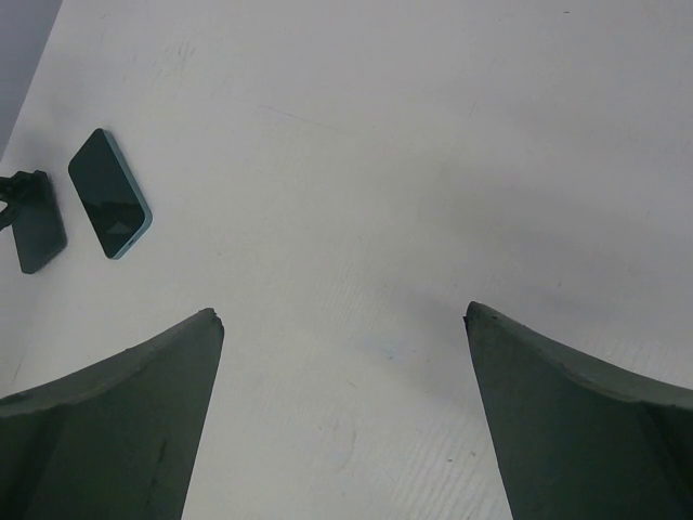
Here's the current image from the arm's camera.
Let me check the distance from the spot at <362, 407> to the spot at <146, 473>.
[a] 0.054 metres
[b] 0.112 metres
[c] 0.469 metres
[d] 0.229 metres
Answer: [d] 0.229 metres
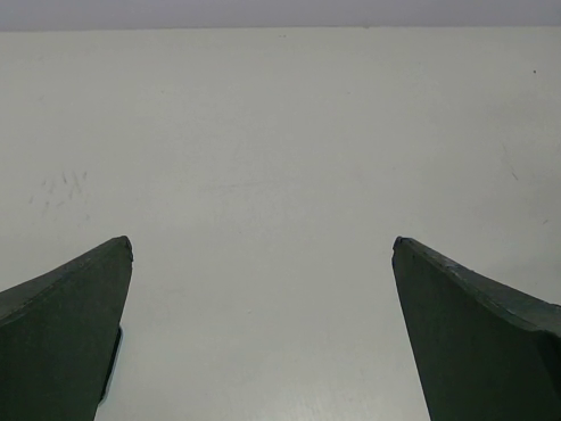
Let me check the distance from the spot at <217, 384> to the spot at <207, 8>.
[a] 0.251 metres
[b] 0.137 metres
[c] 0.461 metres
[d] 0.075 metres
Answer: [c] 0.461 metres
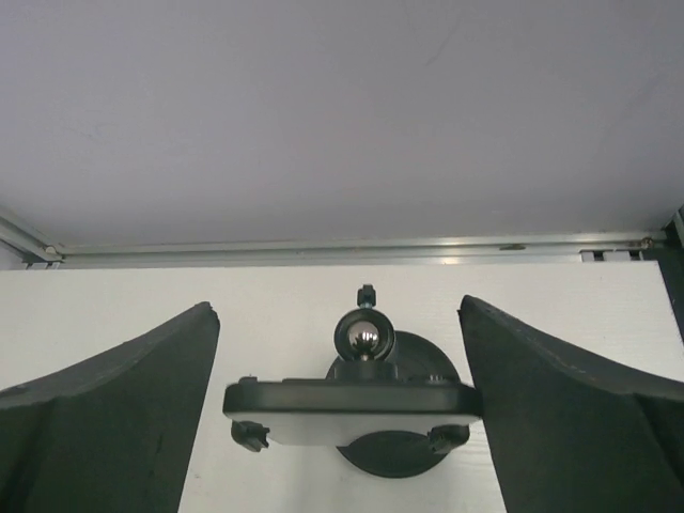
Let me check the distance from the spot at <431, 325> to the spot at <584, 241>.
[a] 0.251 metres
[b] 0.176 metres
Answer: [b] 0.176 metres
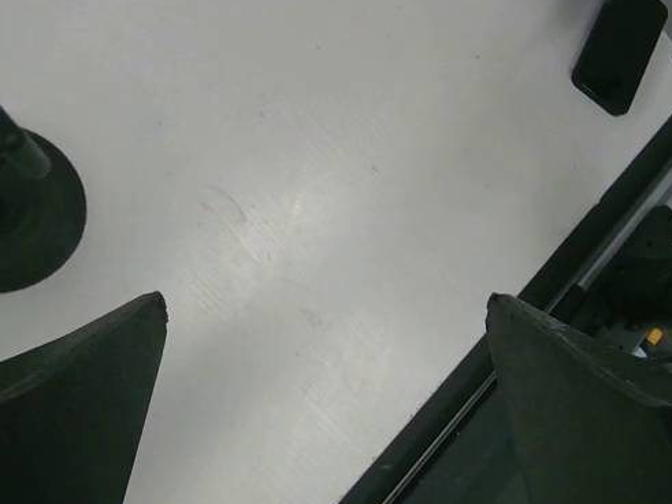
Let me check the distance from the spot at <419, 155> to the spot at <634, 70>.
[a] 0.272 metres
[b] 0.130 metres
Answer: [a] 0.272 metres
